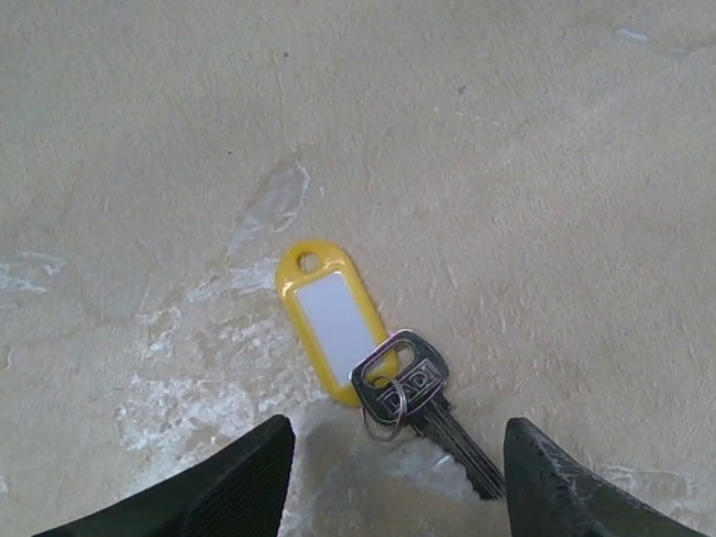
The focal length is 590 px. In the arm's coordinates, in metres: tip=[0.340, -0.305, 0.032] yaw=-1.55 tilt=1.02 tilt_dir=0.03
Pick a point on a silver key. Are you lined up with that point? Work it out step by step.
Silver key: at (427, 405)
Where the gripper would land if lowered vertically: (401, 433)
Offset right in the picture ≈ 0.007 m
Offset up in the picture ≈ 0.008 m
Picture right, in the arm's axes = (cos(yaw), sin(yaw)) = (cos(-1.55), sin(-1.55)) = (0.021, -1.000)
Picture up, in the arm's axes = (-sin(yaw), cos(yaw)) = (1.000, 0.021)
Move = offset right × picture right + offset up × picture up = 0.007 × (0.021, -1.000) + 0.008 × (1.000, 0.021) = (0.008, -0.007) m
Target = tip + move = (0.340, -0.305) + (0.008, -0.007) = (0.348, -0.312) m
Length of the move = √(0.008² + (-0.007)²) = 0.011 m
Lined up (within 0.02 m)? 0.011 < 0.02, so yes
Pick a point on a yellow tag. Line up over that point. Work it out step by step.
Yellow tag: at (328, 322)
Where the gripper would land if lowered vertically: (401, 433)
Offset right in the picture ≈ -0.020 m
Offset up in the picture ≈ 0.030 m
Picture right, in the arm's axes = (cos(yaw), sin(yaw)) = (cos(-1.55), sin(-1.55)) = (0.021, -1.000)
Picture up, in the arm's axes = (-sin(yaw), cos(yaw)) = (1.000, 0.021)
Move = offset right × picture right + offset up × picture up = -0.020 × (0.021, -1.000) + 0.030 × (1.000, 0.021) = (0.030, 0.021) m
Target = tip + move = (0.340, -0.305) + (0.030, 0.021) = (0.370, -0.284) m
Length of the move = √(0.030² + 0.021²) = 0.037 m
Already lined up (within 0.02 m)? 0.037 ≥ 0.02, so no
